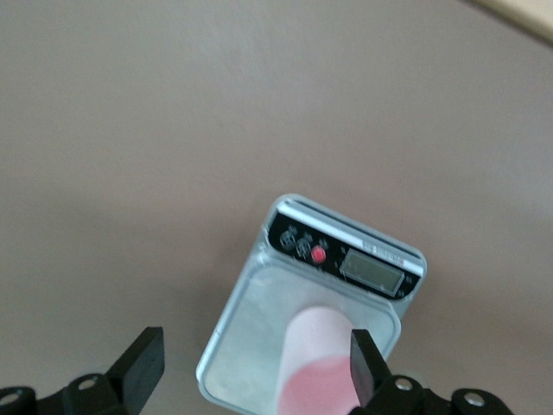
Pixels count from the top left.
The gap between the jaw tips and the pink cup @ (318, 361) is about 3 inches.
